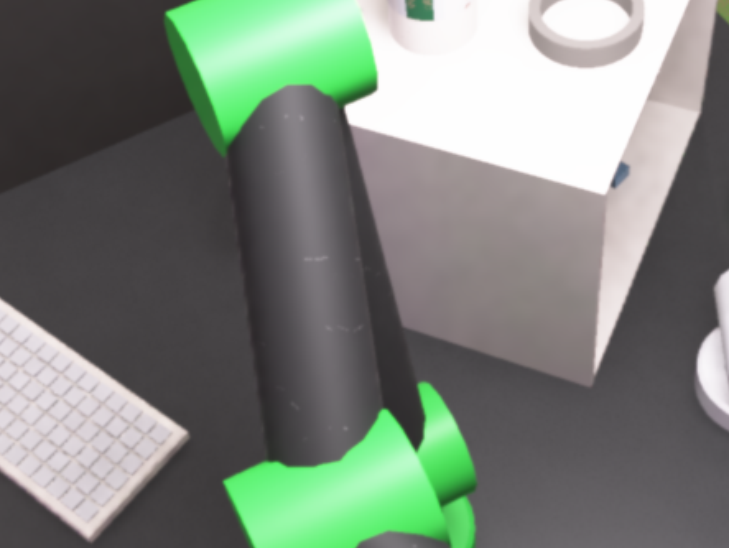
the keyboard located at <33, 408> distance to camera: 4.2ft
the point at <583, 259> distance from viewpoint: 3.7ft
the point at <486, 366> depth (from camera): 4.2ft
